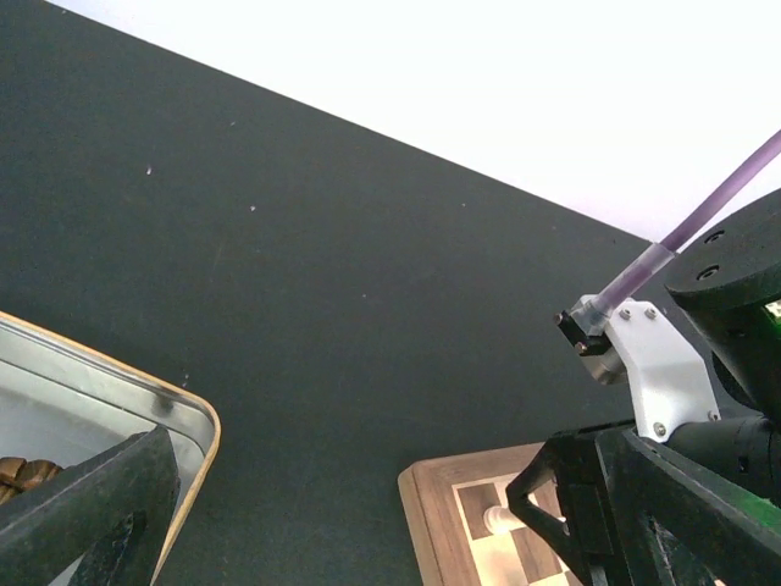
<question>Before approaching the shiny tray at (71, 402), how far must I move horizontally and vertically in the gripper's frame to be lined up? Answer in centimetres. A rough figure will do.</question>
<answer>18 left; 9 down</answer>
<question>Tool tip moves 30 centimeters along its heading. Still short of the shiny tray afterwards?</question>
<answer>No.</answer>
